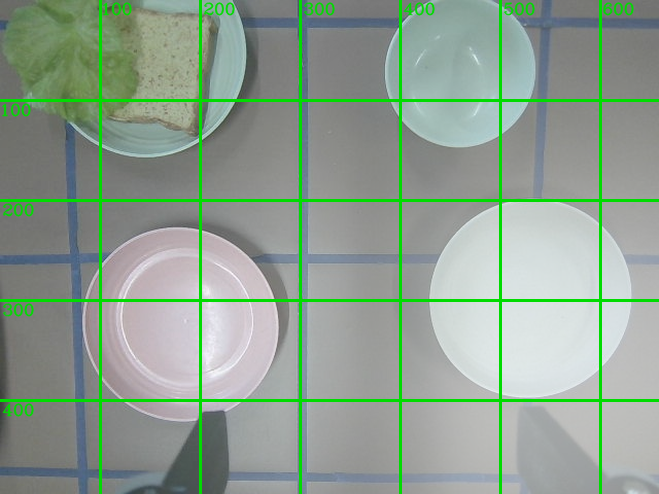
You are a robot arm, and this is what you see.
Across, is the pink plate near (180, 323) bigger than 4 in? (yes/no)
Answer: yes
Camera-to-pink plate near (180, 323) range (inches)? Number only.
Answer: 20.3
